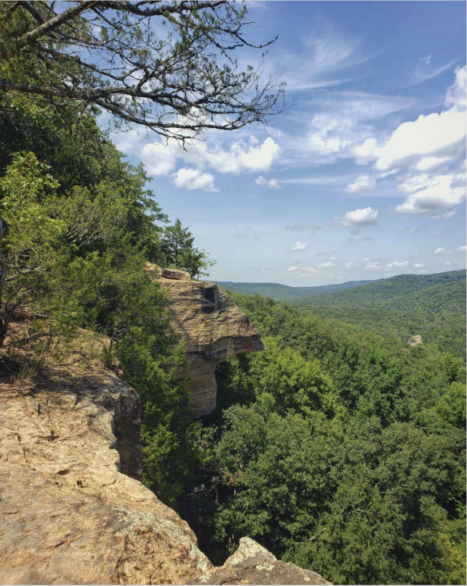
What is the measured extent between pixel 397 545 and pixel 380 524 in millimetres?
2097

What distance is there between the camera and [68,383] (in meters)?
5.53

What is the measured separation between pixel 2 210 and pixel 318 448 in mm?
14316

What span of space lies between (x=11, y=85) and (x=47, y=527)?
21.7 ft

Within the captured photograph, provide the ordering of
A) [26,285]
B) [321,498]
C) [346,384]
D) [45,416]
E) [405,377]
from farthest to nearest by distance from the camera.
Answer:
1. [405,377]
2. [346,384]
3. [321,498]
4. [26,285]
5. [45,416]

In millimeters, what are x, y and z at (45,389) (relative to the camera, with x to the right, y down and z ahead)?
(-3172, 1639, 5059)

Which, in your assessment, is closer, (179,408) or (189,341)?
(179,408)

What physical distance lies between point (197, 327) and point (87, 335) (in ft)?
26.1

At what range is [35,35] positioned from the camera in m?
4.72

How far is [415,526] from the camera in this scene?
44.3ft

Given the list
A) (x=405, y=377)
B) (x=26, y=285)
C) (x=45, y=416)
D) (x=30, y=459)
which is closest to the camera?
(x=30, y=459)

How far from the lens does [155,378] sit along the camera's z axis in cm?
939

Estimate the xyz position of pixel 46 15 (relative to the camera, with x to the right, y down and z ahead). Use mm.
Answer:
(-3306, -4909, 5289)

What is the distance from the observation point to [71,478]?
359cm

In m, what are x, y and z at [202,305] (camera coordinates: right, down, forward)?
(-1.52, 0.63, 14.76)

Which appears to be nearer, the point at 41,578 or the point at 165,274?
the point at 41,578

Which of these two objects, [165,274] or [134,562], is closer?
[134,562]

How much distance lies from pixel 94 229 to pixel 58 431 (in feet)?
23.2

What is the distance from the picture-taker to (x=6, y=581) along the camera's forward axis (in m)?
2.24

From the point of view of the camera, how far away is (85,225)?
8.96 meters

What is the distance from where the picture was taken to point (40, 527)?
2697 mm

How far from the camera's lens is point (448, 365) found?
1348 inches

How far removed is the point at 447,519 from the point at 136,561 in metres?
24.4
